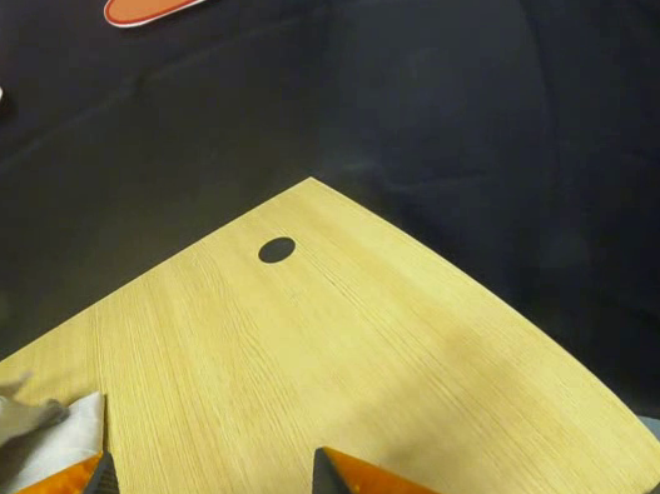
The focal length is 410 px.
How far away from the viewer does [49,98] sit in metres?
0.366

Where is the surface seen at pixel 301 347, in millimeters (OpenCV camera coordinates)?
(-27, 117, 406)

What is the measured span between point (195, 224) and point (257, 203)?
0.110 m

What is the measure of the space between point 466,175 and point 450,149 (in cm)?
5.1

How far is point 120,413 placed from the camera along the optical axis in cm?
39.0

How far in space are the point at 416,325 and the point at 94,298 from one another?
1.673 ft

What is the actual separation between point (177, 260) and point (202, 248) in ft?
0.157

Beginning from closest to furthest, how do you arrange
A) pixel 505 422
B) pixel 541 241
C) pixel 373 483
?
1. pixel 373 483
2. pixel 505 422
3. pixel 541 241

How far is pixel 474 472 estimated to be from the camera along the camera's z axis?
25.1cm

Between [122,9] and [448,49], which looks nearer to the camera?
[122,9]

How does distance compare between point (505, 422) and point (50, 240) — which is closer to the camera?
point (505, 422)

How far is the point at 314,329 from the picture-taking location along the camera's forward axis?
42.0 cm

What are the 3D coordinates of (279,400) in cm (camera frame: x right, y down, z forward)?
(-4.1, 16.6, 35.7)

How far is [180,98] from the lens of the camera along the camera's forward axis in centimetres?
47.2

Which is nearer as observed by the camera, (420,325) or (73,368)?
(420,325)

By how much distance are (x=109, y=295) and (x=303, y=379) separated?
41.2cm

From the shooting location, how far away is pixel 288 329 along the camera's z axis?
0.430 m

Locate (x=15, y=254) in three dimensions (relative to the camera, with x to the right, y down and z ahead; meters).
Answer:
(-0.444, 0.002, 0.446)

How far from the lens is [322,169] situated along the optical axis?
68.6cm

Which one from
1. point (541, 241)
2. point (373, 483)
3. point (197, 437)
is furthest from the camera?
point (541, 241)

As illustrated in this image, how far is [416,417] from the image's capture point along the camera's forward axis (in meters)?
0.305

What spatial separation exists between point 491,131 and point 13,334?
84.3cm

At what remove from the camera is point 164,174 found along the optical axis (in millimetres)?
526
